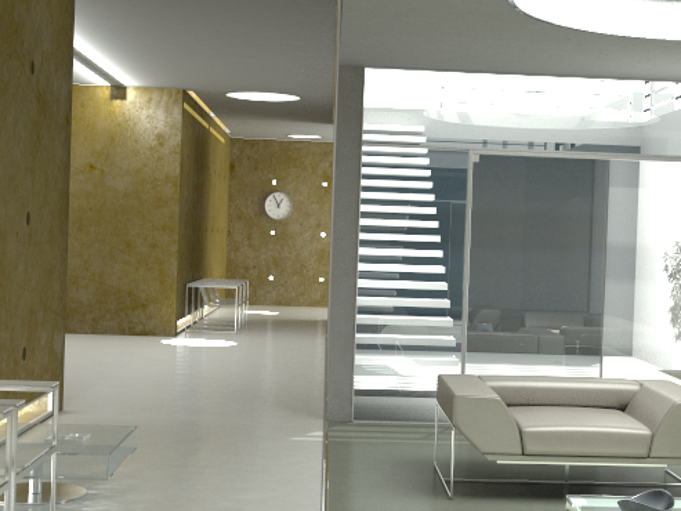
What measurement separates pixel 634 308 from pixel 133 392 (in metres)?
4.33

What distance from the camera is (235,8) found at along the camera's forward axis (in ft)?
34.3

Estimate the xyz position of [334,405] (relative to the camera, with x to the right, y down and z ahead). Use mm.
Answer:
(-40, 1141, 9336)

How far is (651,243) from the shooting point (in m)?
9.31

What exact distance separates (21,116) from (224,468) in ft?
8.66

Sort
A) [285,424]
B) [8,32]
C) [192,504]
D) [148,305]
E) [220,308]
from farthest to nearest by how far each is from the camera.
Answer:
[220,308] > [148,305] > [285,424] > [8,32] > [192,504]

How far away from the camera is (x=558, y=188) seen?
30.5 ft

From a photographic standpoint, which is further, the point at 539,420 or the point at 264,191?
the point at 264,191

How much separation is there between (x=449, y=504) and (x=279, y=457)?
1.59 metres

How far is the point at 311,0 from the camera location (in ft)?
32.6

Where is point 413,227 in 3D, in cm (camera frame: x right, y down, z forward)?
(56, -22, 932)

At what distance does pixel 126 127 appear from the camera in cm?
1641

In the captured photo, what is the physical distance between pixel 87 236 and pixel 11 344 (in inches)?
339

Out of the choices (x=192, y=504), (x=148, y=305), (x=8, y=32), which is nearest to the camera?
(x=192, y=504)

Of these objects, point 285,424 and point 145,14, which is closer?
point 285,424

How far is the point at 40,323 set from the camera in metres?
8.73

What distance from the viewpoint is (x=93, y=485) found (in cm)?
676

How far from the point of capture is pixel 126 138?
53.9 feet

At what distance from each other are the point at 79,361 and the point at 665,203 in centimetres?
664

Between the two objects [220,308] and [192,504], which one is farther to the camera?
[220,308]

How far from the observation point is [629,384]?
7355 millimetres

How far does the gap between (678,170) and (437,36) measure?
8.52 feet

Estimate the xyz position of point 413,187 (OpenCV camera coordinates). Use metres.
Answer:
(0.56, -0.52, 9.32)
